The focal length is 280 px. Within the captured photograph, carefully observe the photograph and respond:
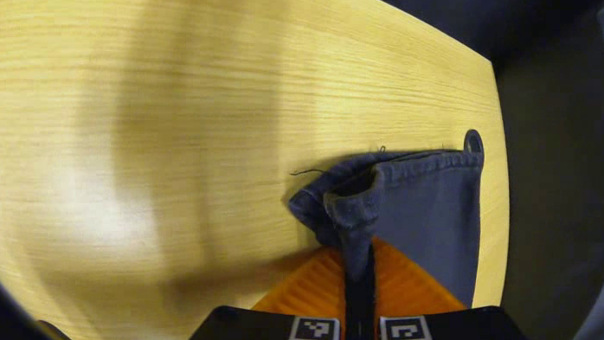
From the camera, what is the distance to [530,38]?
0.763 ft

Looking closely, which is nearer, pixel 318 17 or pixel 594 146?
pixel 318 17

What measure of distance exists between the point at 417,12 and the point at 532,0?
7.74 inches

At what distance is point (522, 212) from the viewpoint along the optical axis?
0.997ft

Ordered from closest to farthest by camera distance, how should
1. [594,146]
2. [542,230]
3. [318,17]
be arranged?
[318,17]
[594,146]
[542,230]

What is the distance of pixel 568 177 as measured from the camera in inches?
8.93

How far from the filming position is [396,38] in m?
0.181

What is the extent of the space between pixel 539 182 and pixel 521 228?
0.291ft

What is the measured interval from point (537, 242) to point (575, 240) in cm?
6.4

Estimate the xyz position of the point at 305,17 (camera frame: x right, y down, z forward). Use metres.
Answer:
(-0.002, -0.099, 0.138)

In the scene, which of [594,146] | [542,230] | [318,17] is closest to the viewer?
[318,17]

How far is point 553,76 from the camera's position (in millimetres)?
218

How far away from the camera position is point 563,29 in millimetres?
179

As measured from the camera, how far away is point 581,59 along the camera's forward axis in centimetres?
17.0

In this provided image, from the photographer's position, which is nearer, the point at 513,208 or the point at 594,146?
the point at 594,146

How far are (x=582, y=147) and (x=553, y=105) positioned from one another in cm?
7.4

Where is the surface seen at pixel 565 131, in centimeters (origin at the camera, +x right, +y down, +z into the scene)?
(31.6, -4.1, 22.1)

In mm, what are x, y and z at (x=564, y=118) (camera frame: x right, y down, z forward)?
(315, -60, 218)

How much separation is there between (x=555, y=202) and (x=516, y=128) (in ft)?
0.436

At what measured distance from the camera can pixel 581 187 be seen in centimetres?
20.9

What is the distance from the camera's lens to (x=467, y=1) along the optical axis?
0.278m

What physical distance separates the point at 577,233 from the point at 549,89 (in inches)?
8.86
